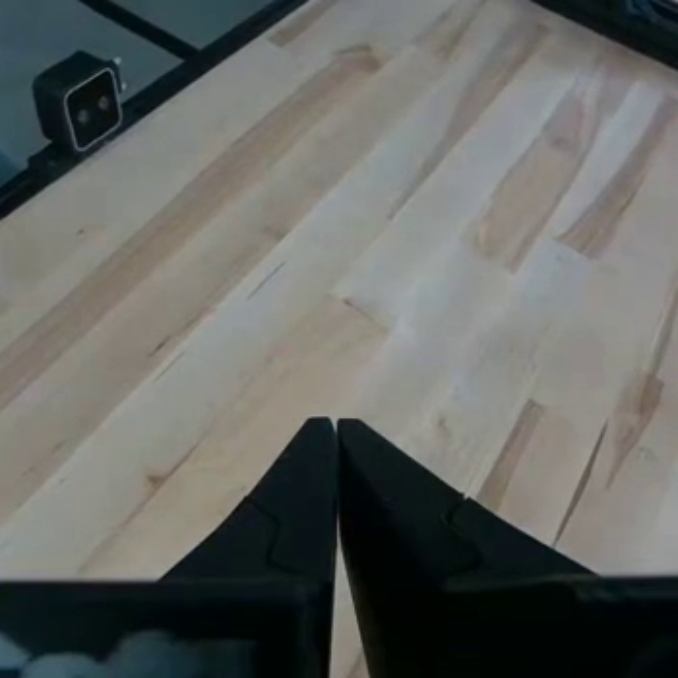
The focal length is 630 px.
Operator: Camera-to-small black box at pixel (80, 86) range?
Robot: 38 centimetres.
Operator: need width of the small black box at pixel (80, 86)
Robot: 5 centimetres.
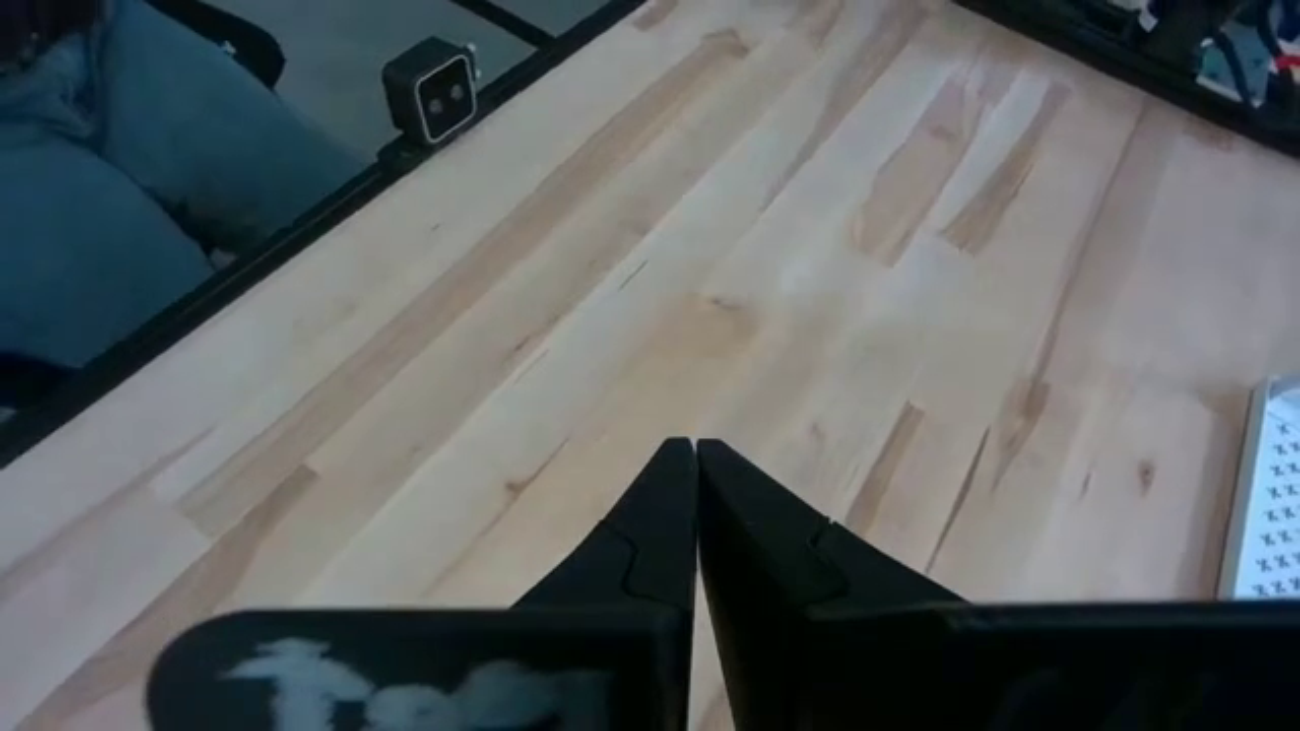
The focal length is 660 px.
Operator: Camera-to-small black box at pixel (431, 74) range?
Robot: 37 centimetres.
